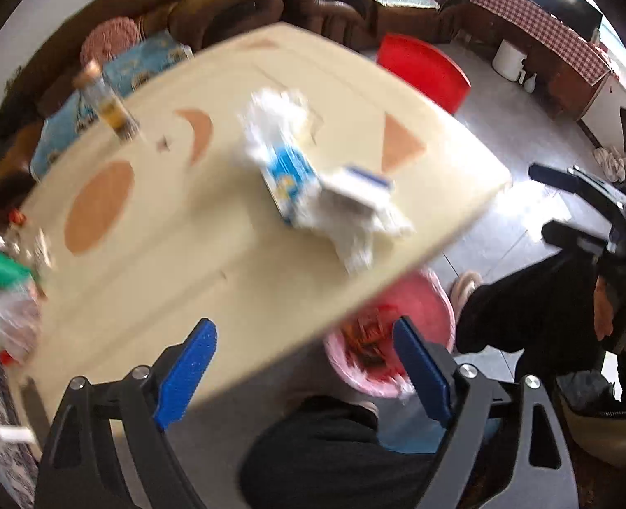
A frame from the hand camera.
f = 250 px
Given point <409, 76> and point <520, 273>, return the one farther from the camera. Format: JSON
Answer:
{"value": "point <409, 76>"}
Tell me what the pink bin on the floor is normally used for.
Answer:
Holding trash
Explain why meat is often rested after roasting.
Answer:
Resting lets the juices settle so the meat stays moist when it is cut.
I'd like the distance from the camera to the cream table at <150, 278>. [cm] Format: JSON
Answer:
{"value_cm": 28.8}
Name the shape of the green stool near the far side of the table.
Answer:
The stool is red, not green; its seat looks rounded.
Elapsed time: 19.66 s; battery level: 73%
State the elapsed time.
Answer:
The elapsed time is 19.66 s.
Find the distance between the point at <288, 175> and the camera. [cm] Format: JSON
Answer:
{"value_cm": 29.9}
I'd like to know which is nearer the camera: point <365, 96> or point <259, 310>. Format: JSON
Answer:
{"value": "point <259, 310>"}
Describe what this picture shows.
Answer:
A gripper's two blue-padded fingers reach toward a cream table holding crumpled plastic packaging and a bottle, with seated people's legs and a tiled floor nearby.
